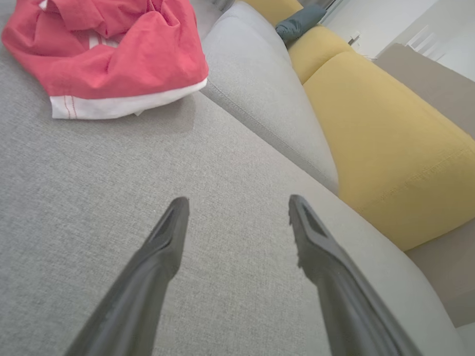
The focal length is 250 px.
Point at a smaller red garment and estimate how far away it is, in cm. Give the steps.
Position in the image: (104, 41)
Endpoints: (11, 52), (202, 52)
Size in pixels = 202 − 11 = 191 px
Real size ≈ 17.7 cm
Depth = focal length × real size ÷ size in pixels = 250 × 17.7 ÷ 191 = 23.2 cm
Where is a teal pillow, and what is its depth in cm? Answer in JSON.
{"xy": [300, 22], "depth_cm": 213.1}
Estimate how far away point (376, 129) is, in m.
0.857
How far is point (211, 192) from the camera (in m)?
0.265
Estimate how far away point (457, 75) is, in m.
1.074
